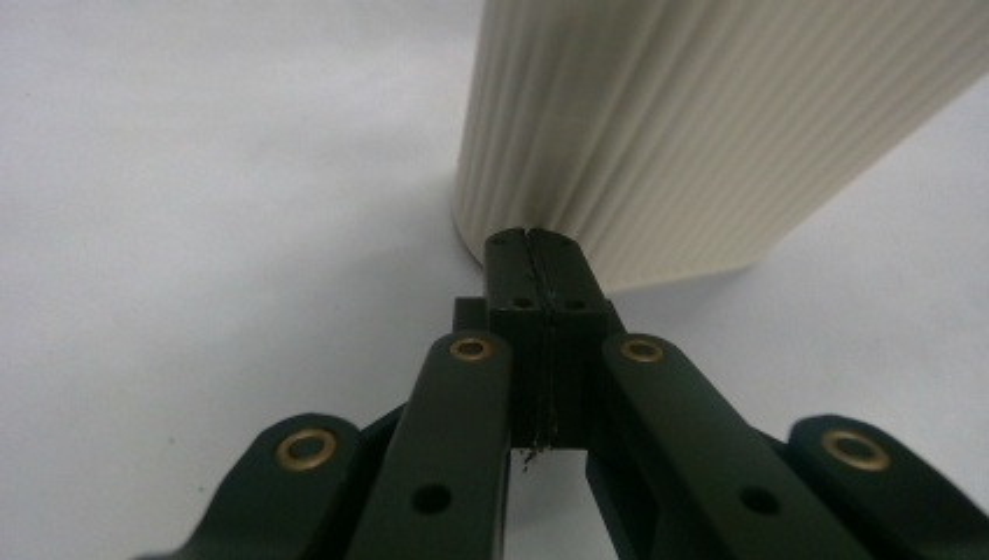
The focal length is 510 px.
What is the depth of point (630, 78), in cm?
7.7
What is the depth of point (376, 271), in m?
0.13
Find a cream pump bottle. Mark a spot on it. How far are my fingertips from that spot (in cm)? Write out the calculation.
Where the fingertips would meet: pixel (539, 289), depth: about 11.2 cm
Cream pump bottle: pixel (712, 129), depth: about 9.1 cm
Ahead = object depth - fingertip depth = 9.1 - 11.2 = -2.1 cm
Right of the fingertips: about 2.9 cm
Down from the fingertips: about -2.9 cm
Total distance = sqrt(ahead^2 + right^2 + down^2) = sqrt((-2.1)^2 + 2.9^2 + (-2.9)^2) = 4.6 cm
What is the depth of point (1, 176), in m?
0.12
